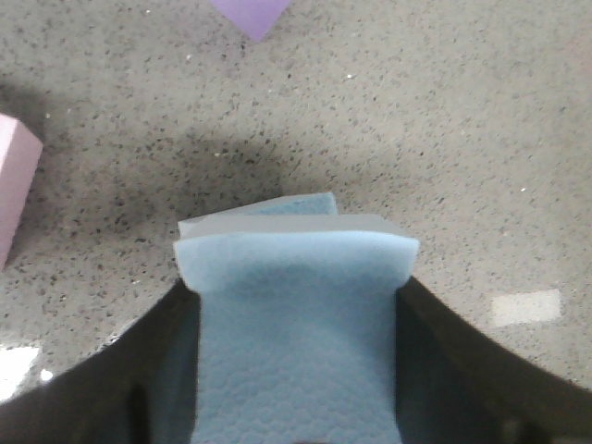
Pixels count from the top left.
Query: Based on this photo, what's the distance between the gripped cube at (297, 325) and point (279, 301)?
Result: 0.7 cm
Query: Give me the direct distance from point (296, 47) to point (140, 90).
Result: 8.9 cm
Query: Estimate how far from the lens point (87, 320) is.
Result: 21.3 cm
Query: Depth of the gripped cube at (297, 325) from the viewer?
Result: 10.5 cm
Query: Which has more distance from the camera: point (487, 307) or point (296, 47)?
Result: point (487, 307)
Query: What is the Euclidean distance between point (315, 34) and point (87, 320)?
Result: 19.1 cm
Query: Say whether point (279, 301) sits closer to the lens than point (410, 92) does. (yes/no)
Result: yes
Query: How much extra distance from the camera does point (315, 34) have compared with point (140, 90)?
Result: 3.6 cm
